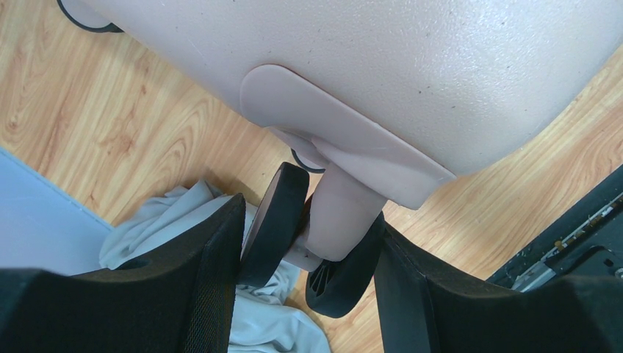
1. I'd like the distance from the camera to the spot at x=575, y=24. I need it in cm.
Roughly 6.6 centimetres.
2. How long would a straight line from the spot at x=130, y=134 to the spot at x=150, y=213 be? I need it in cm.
About 9.6 centimetres.
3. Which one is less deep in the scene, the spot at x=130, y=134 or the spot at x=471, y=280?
The spot at x=471, y=280 is nearer.
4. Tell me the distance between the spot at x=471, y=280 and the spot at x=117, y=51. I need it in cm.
Around 40.1 centimetres, point to point.
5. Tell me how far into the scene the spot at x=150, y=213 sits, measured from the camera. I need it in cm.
Its depth is about 35.3 centimetres.
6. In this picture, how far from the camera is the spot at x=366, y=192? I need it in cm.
The depth is 10.8 centimetres.
